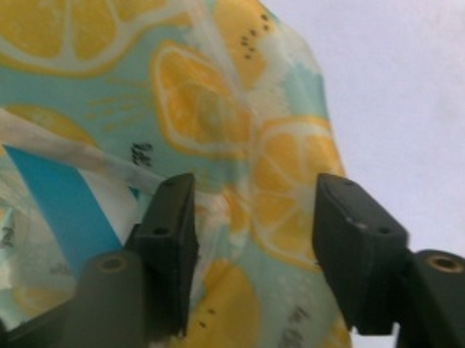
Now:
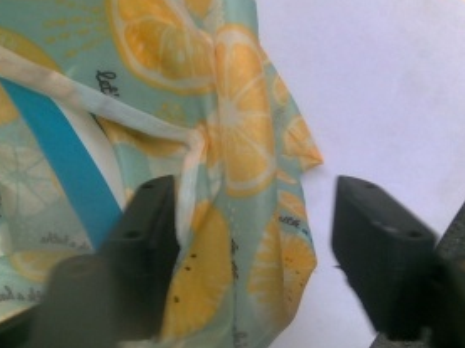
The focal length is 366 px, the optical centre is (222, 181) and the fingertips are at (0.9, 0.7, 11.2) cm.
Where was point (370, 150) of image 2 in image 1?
[397, 180]
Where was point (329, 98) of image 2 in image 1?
[357, 122]
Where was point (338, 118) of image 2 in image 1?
[365, 144]
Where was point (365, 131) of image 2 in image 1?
[393, 160]
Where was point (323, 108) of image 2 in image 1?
[350, 132]
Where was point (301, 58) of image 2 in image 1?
[330, 77]
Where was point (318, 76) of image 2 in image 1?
[346, 98]
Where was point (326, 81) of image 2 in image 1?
[355, 104]
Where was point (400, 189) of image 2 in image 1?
[426, 222]
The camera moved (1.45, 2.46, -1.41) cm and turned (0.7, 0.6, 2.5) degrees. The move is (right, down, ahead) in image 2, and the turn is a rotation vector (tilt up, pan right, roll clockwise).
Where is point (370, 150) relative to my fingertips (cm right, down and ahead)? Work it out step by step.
Same point in image 1: (397, 180)
Lens distortion: small
With the camera's turn undone = (397, 180) rotated by (-0.7, -0.6, -2.5) degrees = (392, 177)
Disparity in y = 177 - 150 = 27 px
Pixels from centre = 177 - 181 = -4 px
Depth = (focal length * move down - pixels from centre * move ahead) / disparity = (366 * 2.46 - (-4) * (-1.41)) / 27 = (900.36 - 5.64) / 27 = 894.72 / 27 = 33.1 cm
Right of the camera = (x - centre x) * depth / focal length = (370 - 222) * 33.1 / 366 = 13.4 cm
Down from the camera = (y - centre y) * depth / focal length = (150 - 181) * 33.1 / 366 = -2.8 cm
Offset = (right, down, depth) - fingertips = (13.4, -2.8, 33.1) - (0.9, 0.7, 11.2) = (12.5, -3.5, 21.9) cm
Between the fingers? no
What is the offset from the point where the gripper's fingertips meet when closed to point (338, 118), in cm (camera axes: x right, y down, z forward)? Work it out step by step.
Same point in image 1: (365, 144)
Lens distortion: small
With the camera's turn undone = (365, 144) rotated by (-0.7, -0.6, -2.5) degrees = (359, 143)
Disparity in y = 143 - 118 = 25 px
Pixels from centre = 143 - 181 = -38 px
Depth = (focal length * move down - pixels from centre * move ahead) / disparity = (366 * 2.46 - (-38) * (-1.41)) / 25 = (900.36 - 53.58) / 25 = 846.78 / 25 = 33.9 cm
Right of the camera = (x - centre x) * depth / focal length = (338 - 222) * 33.9 / 366 = 10.7 cm
Down from the camera = (y - centre y) * depth / focal length = (118 - 181) * 33.9 / 366 = -5.8 cm
Offset = (right, down, depth) - fingertips = (10.7, -5.8, 33.9) - (0.9, 0.7, 11.2) = (9.8, -6.5, 22.7) cm
Between the fingers? no
